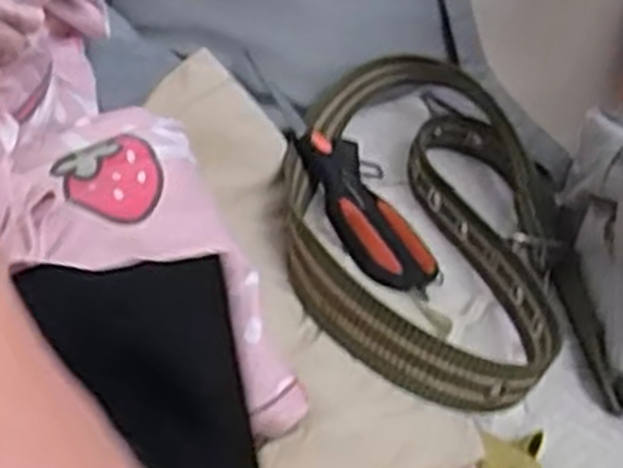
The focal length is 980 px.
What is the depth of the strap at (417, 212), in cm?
64.2
